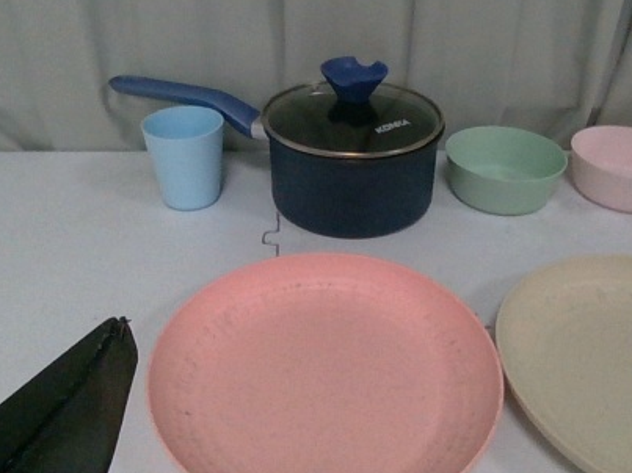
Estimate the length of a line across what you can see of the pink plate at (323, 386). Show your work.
Physical span ≈ 21.8 cm
Edge pixels: (153, 415), (499, 366)
Apparent span = √((499 - 153)² + (415 - 366)²) = 349 px
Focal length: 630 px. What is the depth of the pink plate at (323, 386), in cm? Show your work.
Depth = focal length · physical span / apparent span = 630 · 21.8 / 349 = 39.4 cm
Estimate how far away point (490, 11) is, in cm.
60.5
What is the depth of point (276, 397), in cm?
41.2
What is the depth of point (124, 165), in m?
0.681
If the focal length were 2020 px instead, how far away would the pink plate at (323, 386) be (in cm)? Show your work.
Depth = focal length · physical span / apparent span = 2020 · 21.8 / 349 = 126.2 cm
